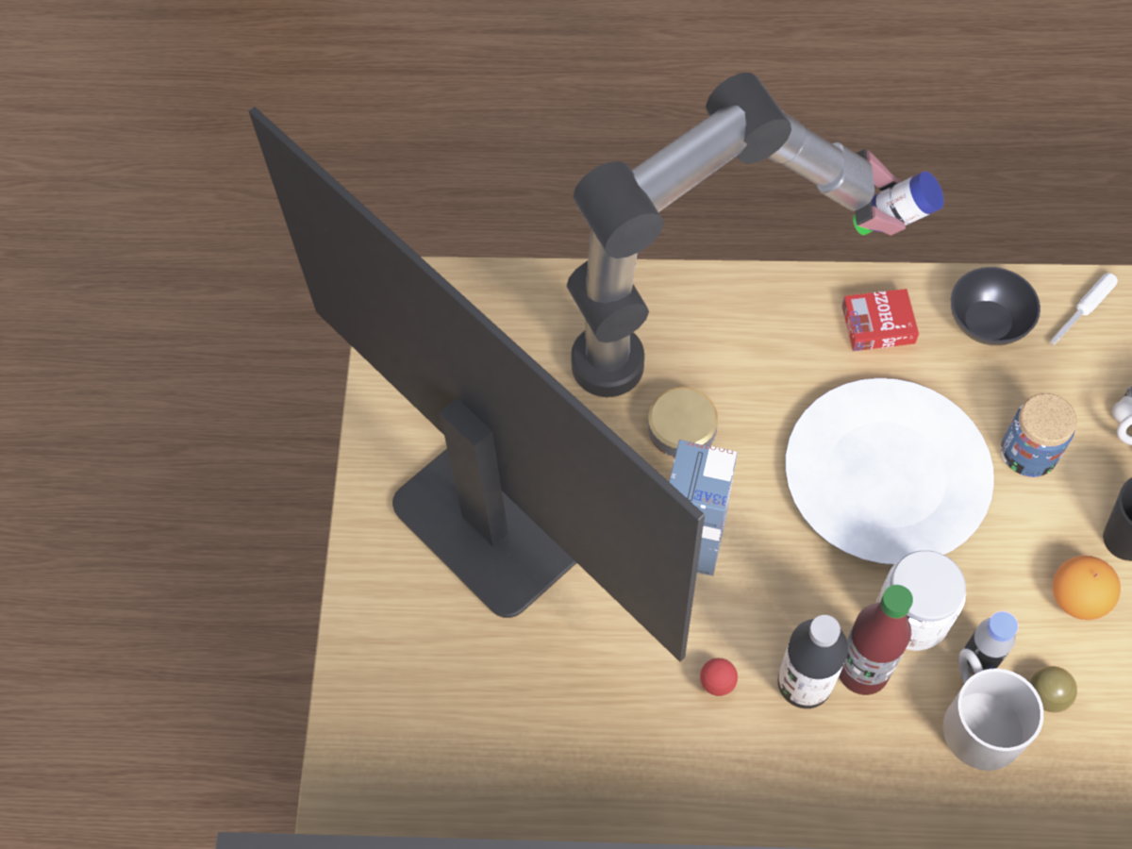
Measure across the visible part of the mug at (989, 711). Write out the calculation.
Actual size: about 11.2 cm
Edge pixels: (963, 763), (1009, 672)
Apparent size = sqrt((1009 - 963)^2 + (763 - 672)^2) = 102 px
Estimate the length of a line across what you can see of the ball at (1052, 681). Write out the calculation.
Actual size: about 4.9 cm
Edge pixels: (1045, 667), (1066, 708)
Apparent size = sqrt((1066 - 1045)^2 + (708 - 667)^2) = 46 px
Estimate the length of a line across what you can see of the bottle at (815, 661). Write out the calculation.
Actual size: about 5.9 cm
Edge pixels: (786, 652), (840, 670)
Apparent size = sqrt((840 - 786)^2 + (670 - 652)^2) = 57 px
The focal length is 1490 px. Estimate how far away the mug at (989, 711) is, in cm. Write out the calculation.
Depth = focal length * actual size / apparent size = 1490 * 11.2 / 102 = 163.6 cm
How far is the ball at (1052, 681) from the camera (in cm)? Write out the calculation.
Depth = focal length * actual size / apparent size = 1490 * 4.9 / 46 = 158.7 cm
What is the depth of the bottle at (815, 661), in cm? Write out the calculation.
Depth = focal length * actual size / apparent size = 1490 * 5.9 / 57 = 154.2 cm
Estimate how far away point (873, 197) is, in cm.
189.1
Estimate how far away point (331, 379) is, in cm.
266.7
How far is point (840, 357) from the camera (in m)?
1.885
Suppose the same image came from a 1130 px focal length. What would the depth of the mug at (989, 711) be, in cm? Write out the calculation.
Depth = focal length * actual size / apparent size = 1130 * 11.2 / 102 = 124.1 cm
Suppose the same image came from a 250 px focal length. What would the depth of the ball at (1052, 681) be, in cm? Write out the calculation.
Depth = focal length * actual size / apparent size = 250 * 4.9 / 46 = 26.6 cm
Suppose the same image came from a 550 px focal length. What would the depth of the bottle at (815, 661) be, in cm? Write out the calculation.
Depth = focal length * actual size / apparent size = 550 * 5.9 / 57 = 56.9 cm
